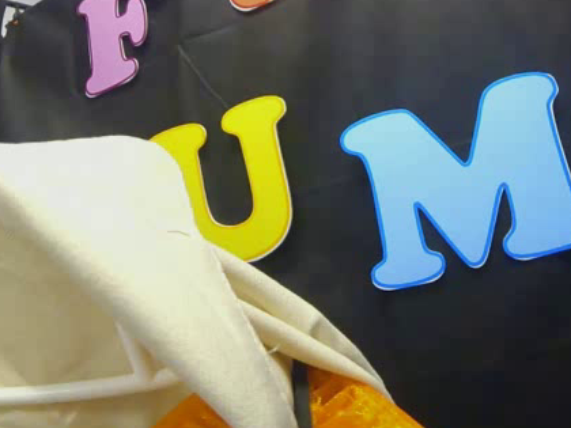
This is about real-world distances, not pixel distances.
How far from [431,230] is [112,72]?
2.543ft

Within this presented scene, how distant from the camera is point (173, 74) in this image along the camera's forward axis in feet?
2.721

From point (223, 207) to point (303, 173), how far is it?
16.7cm

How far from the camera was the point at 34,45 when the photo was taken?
99.1 centimetres

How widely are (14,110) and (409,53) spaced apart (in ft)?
3.331

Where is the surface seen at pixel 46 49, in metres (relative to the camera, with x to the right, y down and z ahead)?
(-0.653, -0.484, 0.973)

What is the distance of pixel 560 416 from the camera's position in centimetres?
56.5

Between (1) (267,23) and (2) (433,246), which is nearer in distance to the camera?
(2) (433,246)

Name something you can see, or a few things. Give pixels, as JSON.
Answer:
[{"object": "shirt", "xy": [97, 262]}]

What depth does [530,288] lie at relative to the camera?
58.2cm

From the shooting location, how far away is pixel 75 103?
3.040 feet

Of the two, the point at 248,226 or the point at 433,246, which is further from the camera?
the point at 248,226

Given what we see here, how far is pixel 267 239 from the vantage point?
745mm

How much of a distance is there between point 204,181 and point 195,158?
0.055 metres

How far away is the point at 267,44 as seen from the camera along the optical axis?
29.61 inches

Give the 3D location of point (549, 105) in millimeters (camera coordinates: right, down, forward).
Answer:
(403, -176, 555)

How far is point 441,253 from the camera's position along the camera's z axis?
0.629 metres

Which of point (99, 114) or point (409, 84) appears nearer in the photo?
point (409, 84)
